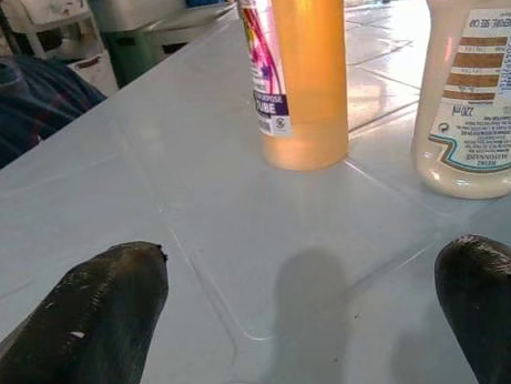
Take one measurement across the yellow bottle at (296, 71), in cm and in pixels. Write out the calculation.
Real size ~ 5.0 cm
Edges: (251, 73), (344, 69)
Size in pixels = sqrt((344 - 251)**2 + (73 - 69)**2) = 93 px
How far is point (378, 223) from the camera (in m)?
0.213
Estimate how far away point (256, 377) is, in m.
0.152
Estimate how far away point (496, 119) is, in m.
0.190
